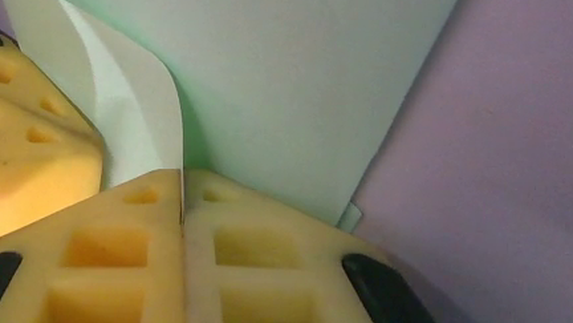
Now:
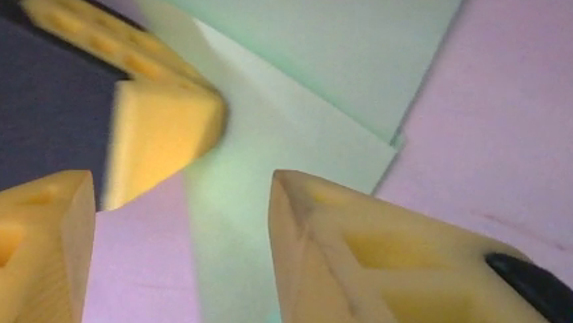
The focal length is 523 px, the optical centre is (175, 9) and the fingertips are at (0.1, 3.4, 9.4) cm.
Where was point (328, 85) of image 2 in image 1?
[254, 127]
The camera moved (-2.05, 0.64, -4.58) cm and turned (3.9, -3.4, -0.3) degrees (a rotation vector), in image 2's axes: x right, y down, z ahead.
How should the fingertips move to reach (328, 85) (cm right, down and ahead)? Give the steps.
Same point in image 1: (254, 127)
Lens distortion: small
Without the rotation = (254, 127) rotated by (-3.9, 3.4, 0.3) degrees = (287, 167)
Shift in y = 167 - 85 = 82 px
Pixels from centre = 167 - 9 = 158 px
Depth = (focal length * move down - pixels from centre * move ahead) / shift = (523 * 0.64 - 158 * (-4.58)) / 82 = (334.72 - (-723.64)) / 82 = 1058.36 / 82 = 12.9 cm
Right of the camera = (x - centre x) * depth / focal length = (328 - 175) * 12.9 / 523 = 3.8 cm
Down from the camera = (y - centre y) * depth / focal length = (85 - 9) * 12.9 / 523 = 1.9 cm
From the fingertips = (right, down, depth) - fingertips = (3.8, 1.9, 12.9) - (0.1, 3.4, 9.4) = (3.7, -1.5, 3.5) cm
Between the fingers? no
